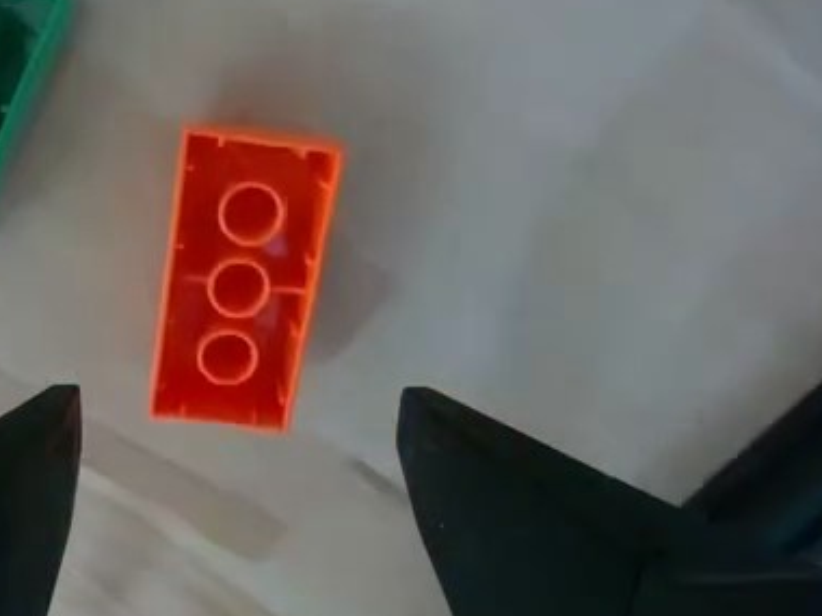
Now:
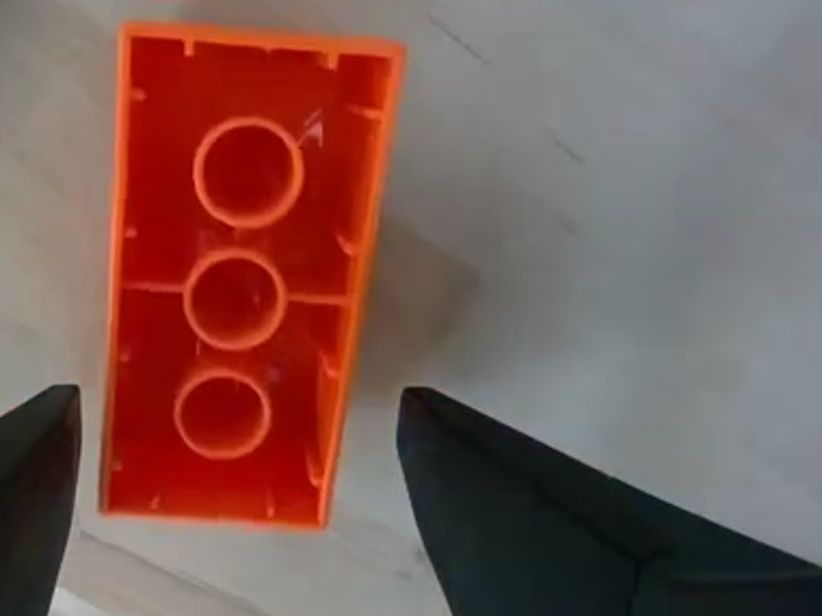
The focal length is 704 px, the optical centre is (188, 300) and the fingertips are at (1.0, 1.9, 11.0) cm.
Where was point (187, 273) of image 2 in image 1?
[210, 270]
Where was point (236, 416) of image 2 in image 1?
[235, 358]
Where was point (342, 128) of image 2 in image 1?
[307, 190]
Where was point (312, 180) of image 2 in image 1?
[288, 220]
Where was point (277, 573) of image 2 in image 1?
[255, 464]
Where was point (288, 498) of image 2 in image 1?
[265, 411]
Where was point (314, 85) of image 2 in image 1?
[291, 165]
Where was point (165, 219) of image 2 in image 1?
[200, 238]
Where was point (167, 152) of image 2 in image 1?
[204, 200]
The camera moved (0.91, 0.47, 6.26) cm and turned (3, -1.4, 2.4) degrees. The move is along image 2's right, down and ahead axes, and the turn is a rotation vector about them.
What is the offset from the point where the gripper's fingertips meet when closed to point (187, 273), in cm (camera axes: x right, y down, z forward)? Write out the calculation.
In image 1: (210, 270)
Lens distortion: small
Corrected for the turn = (210, 270) rotated by (-3, 1.4, -2.4) degrees = (227, 306)
Shift in x = 227 - 187 = 40 px
Pixels from centre = 227 - 188 = 39 px
Depth = (focal length × move right - pixels from centre × move ahead) / shift = (704 × 0.91 - 39 × 6.26) / 40 = (640.64 - 244.14) / 40 = 396.5 / 40 = 9.9 cm
Right of the camera = (x - centre x) × depth / focal length = (187 - 188) × 9.9 / 704 = 0.0 cm
Down from the camera = (y - centre y) × depth / focal length = (273 - 300) × 9.9 / 704 = -0.4 cm
From the fingertips = (right, down, depth) - fingertips = (0.0, -0.4, 9.9) - (1.0, 1.9, 11.0) = (-1.0, -2.3, -1.1) cm
Between the fingers? no
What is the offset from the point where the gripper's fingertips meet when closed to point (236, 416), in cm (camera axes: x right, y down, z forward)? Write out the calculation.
In image 1: (235, 358)
Lens distortion: small
Corrected for the turn = (235, 358) rotated by (-3, 1.4, -2.4) degrees = (256, 393)
Shift in y = 393 - 416 = -23 px
Pixels from centre = 393 - 300 = 93 px
Depth = (focal length × move down - pixels from centre × move ahead) / shift = (704 × 0.47 - 93 × 6.26) / (-23) = (330.88 - 582.18) / (-23) = -251.3 / (-23) = 10.9 cm
Right of the camera = (x - centre x) × depth / focal length = (236 - 188) × 10.9 / 704 = 0.7 cm
Down from the camera = (y - centre y) × depth / focal length = (416 - 300) × 10.9 / 704 = 1.8 cm
From the fingertips = (right, down, depth) - fingertips = (0.7, 1.8, 10.9) - (1.0, 1.9, 11.0) = (-0.3, -0.1, -0.1) cm
Between the fingers? yes
